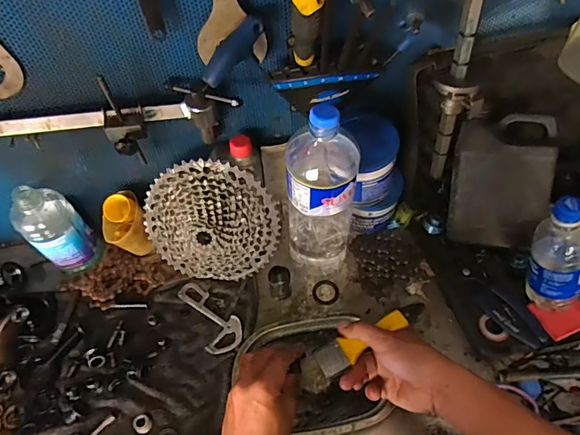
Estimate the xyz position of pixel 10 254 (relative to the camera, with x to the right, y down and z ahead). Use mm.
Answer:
(-448, 60, 709)

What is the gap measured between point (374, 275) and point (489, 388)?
27.4 cm

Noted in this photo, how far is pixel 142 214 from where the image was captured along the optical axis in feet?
2.095

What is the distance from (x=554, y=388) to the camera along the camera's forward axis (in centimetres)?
55.9

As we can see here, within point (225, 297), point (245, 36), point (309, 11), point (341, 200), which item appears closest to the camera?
point (309, 11)

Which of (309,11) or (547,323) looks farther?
(547,323)

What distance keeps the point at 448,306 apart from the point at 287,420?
0.313 m

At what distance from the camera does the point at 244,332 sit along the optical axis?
62.7 cm

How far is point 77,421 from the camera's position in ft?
1.852

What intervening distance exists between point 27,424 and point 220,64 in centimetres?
51.1

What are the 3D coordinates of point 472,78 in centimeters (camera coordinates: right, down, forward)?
(24.9, -18.9, 56.9)

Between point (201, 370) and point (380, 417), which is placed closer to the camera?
point (380, 417)

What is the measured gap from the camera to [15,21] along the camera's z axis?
0.449 m

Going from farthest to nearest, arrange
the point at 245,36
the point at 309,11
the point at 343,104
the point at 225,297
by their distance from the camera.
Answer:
the point at 225,297
the point at 343,104
the point at 245,36
the point at 309,11

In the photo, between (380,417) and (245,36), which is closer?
(245,36)

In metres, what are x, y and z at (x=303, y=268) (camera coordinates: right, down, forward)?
(0.022, 0.082, 0.683)

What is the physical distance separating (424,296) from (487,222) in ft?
0.476

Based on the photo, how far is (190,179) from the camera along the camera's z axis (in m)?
0.603

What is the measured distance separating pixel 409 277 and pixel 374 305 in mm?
72

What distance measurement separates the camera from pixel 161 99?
54.5 cm

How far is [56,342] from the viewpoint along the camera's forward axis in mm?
625

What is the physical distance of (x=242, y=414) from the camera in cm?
43.6

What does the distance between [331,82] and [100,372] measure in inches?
19.47
